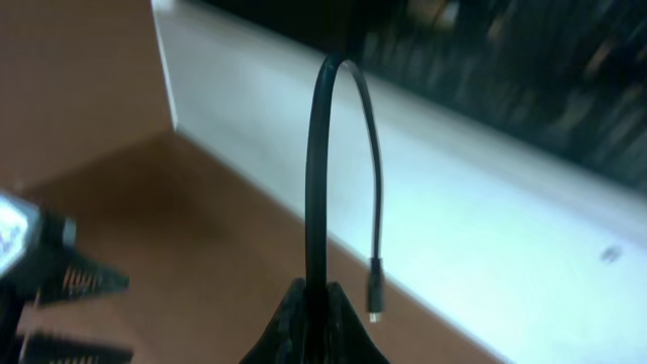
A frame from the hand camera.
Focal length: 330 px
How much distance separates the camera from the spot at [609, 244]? 425 mm
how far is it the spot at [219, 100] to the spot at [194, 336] 548 mm
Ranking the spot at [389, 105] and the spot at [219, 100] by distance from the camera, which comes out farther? the spot at [219, 100]
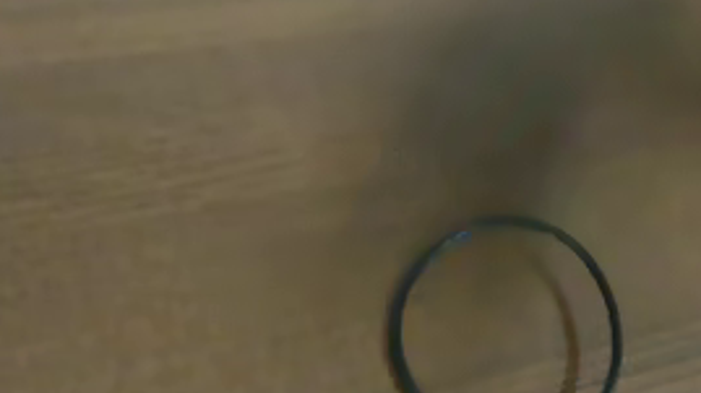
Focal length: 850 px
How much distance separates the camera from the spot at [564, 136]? 546 mm
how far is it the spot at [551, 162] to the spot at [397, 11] 144 mm
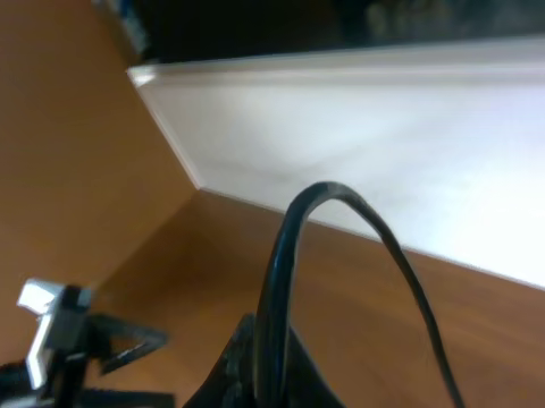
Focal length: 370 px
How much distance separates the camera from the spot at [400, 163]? 596 mm
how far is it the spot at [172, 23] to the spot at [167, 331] 697 mm
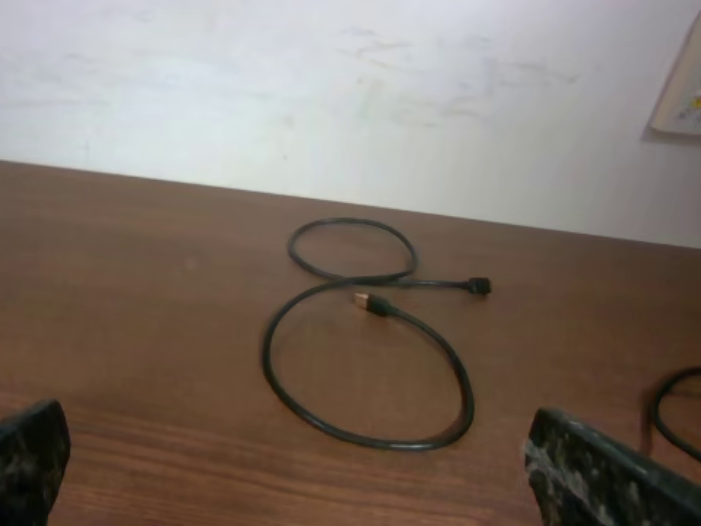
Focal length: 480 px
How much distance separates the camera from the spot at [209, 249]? 479 mm
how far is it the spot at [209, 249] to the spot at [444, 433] 290 mm
